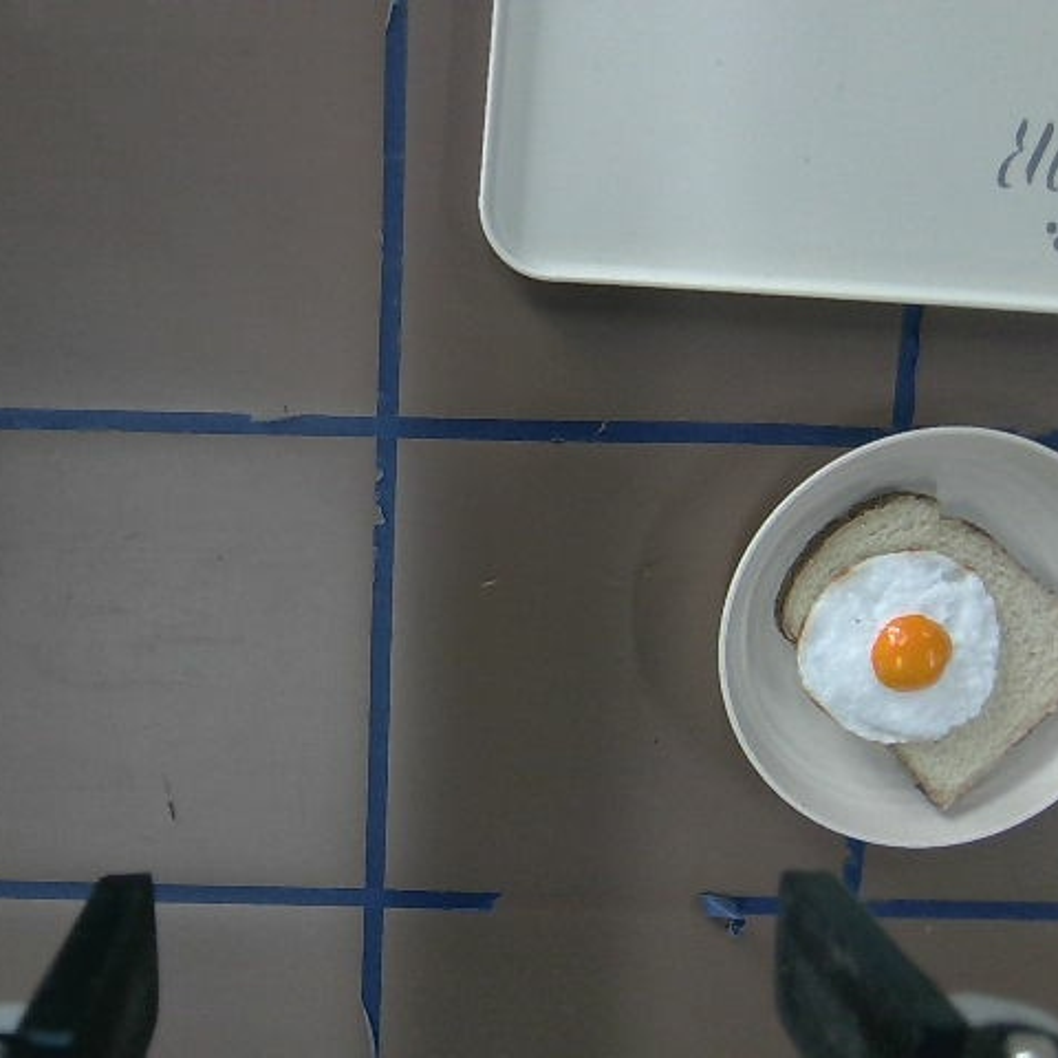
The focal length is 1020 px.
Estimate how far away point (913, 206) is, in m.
0.459
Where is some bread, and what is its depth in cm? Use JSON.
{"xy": [1037, 677], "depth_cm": 47.5}
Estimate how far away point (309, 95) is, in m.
0.455
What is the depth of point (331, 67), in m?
0.453
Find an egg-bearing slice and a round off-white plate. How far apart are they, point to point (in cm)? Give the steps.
Egg-bearing slice: at (898, 640), depth ≈ 46.2 cm
Round off-white plate: at (992, 479), depth ≈ 46.9 cm
Difference across the image ≈ 8.7 cm
Depth difference = 46.9 - 46.2 = 0.7 cm
Straight-line distance = √(difference across the image² + depth difference²) = √(8.7² + 0.7²) = 8.7 cm
